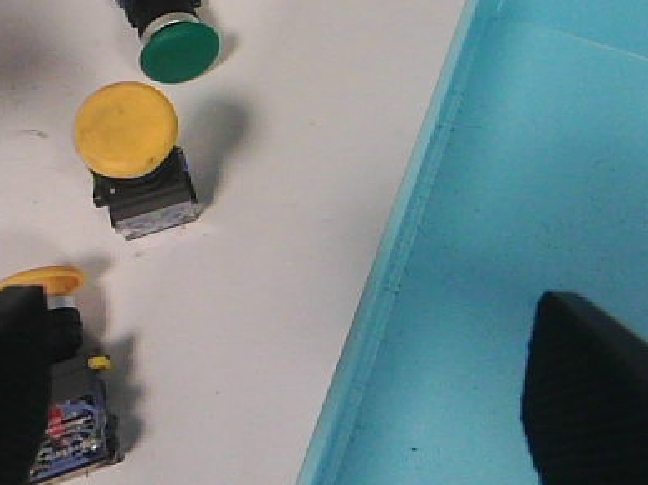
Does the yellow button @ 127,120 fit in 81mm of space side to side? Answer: Yes
